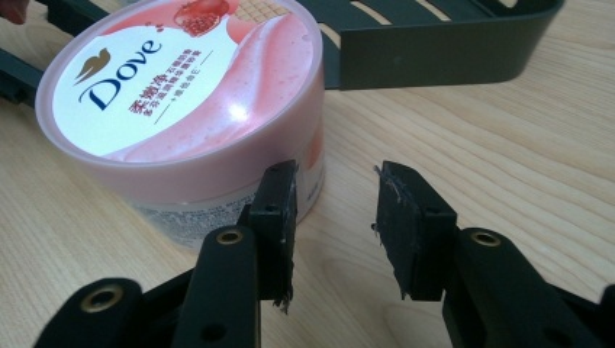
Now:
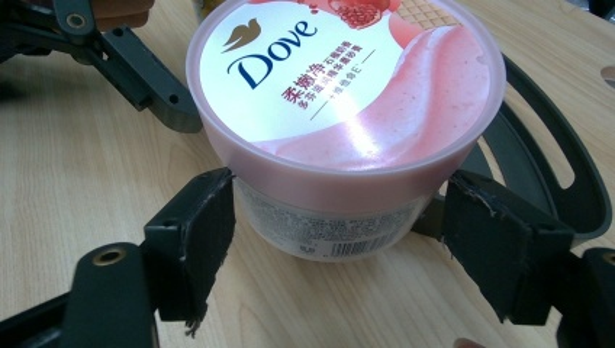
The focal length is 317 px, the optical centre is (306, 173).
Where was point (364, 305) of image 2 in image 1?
[373, 158]
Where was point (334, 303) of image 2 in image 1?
[343, 167]
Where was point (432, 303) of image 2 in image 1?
[435, 135]
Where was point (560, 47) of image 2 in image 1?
out of view
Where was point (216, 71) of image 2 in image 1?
moved
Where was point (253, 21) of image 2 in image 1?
moved
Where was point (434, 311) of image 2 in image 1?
[439, 140]
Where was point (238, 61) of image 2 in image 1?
moved
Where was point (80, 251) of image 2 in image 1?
[48, 220]
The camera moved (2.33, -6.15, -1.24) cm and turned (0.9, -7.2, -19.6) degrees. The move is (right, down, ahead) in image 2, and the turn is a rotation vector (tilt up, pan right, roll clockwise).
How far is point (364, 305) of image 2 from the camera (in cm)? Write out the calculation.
Same point in image 1: (373, 158)
Lens distortion: small
Without the rotation = (373, 158) rotated by (-0.9, 7.2, 19.6) degrees = (416, 194)
Disparity in y = 194 − 305 = -111 px
Pixels from centre = 194 − 173 = 21 px
Depth = (focal length × move down − pixels from centre × move ahead) / disparity = (317 × (-6.15) − 21 × (-1.24)) / (-111) = (-1949.55 − (-26.04)) / (-111) = -1923.51 / (-111) = 17.3 cm
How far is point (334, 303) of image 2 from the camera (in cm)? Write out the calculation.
Same point in image 1: (343, 167)
Lens distortion: small
Without the rotation = (343, 167) rotated by (-0.9, 7.2, 19.6) degrees = (382, 192)
Disparity in y = 192 − 303 = -111 px
Pixels from centre = 192 − 173 = 19 px
Depth = (focal length × move down − pixels from centre × move ahead) / disparity = (317 × (-6.15) − 19 × (-1.24)) / (-111) = (-1949.55 − (-23.56)) / (-111) = -1925.99 / (-111) = 17.4 cm
